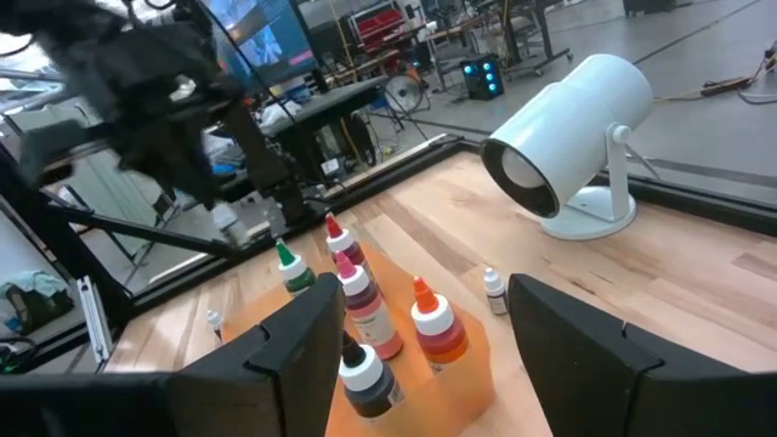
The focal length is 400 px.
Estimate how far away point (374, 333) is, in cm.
36.9
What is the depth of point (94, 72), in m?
0.291
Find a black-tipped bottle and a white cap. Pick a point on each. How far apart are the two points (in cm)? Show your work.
Black-tipped bottle: pixel (373, 392), depth ≈ 25.2 cm
White cap: pixel (432, 322), depth ≈ 26.8 cm
Gap in the image plane ≈ 5.8 cm
Depth gap = 26.8 - 25.2 = 1.6 cm
Distance = sqrt(gap in the image plane^2 + depth gap^2) = sqrt(5.8^2 + 1.6^2) = 6.0 cm
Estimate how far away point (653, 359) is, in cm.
6.1
